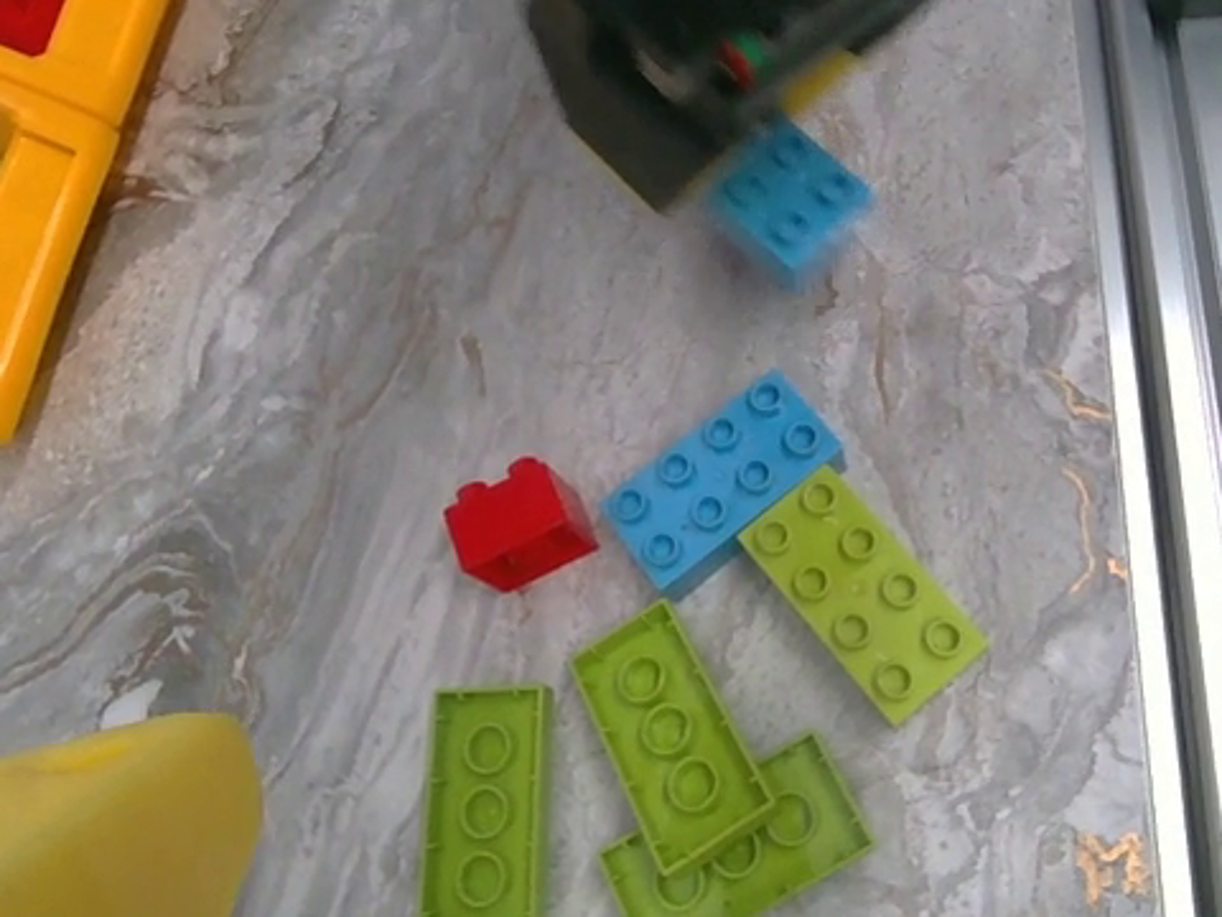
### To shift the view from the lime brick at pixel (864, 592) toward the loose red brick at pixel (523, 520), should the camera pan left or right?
left

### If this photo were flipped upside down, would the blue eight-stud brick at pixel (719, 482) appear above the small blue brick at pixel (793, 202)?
yes

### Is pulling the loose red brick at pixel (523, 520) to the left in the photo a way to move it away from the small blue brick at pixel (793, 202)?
yes

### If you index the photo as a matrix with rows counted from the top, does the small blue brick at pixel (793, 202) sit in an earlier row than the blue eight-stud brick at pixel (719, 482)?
yes

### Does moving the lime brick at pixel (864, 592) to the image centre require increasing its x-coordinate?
no

